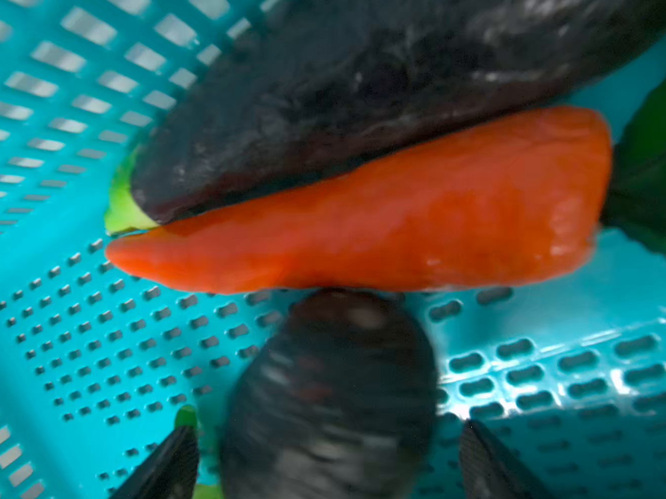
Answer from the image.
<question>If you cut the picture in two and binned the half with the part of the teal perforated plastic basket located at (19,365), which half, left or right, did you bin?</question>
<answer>left</answer>
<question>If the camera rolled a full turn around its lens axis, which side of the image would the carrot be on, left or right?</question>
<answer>right</answer>
